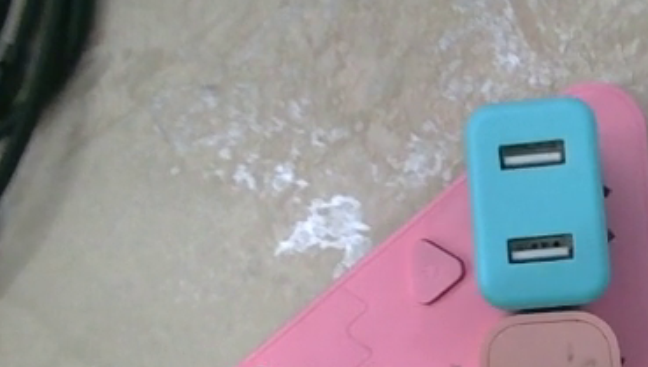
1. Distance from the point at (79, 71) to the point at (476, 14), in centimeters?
14.9 centimeters
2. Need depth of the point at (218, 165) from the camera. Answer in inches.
10.6 inches
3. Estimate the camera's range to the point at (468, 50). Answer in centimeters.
23.2 centimeters
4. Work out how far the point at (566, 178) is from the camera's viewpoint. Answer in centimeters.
13.7 centimeters
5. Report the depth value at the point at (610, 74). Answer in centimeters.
21.0 centimeters
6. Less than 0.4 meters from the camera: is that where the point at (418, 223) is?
Yes
